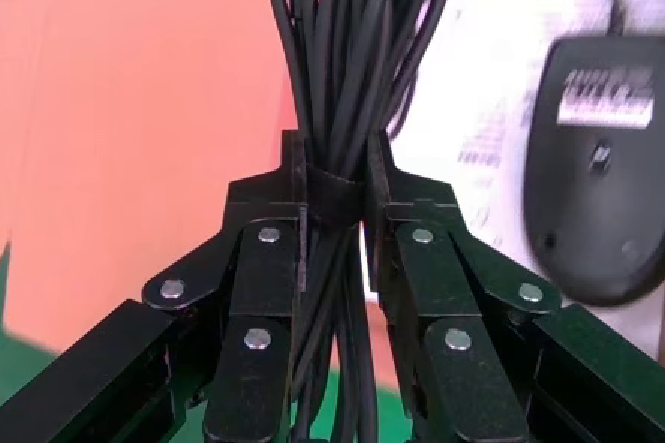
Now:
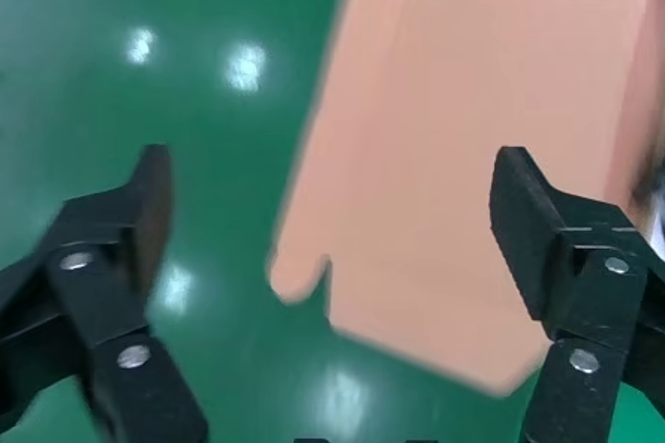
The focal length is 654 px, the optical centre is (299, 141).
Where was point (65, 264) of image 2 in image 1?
on the gripper
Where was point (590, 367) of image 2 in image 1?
on the gripper
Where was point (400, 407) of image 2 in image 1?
hidden
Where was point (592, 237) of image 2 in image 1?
on the gripper
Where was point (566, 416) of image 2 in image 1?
on the gripper
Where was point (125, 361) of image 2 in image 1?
on the gripper
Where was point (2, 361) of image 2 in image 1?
on the gripper
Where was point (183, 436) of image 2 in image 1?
on the gripper
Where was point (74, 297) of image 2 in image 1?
on the gripper
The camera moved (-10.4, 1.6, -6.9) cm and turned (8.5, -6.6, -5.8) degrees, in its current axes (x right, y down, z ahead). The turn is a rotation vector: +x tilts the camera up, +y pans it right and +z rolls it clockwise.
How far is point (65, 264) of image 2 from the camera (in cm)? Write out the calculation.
In image 1: it moves with the camera, so can't triangulate
Estimated depth ≈ 11.2 cm
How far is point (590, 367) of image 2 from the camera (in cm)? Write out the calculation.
In image 1: it moves with the camera, so can't triangulate
Estimated depth ≈ 8.9 cm
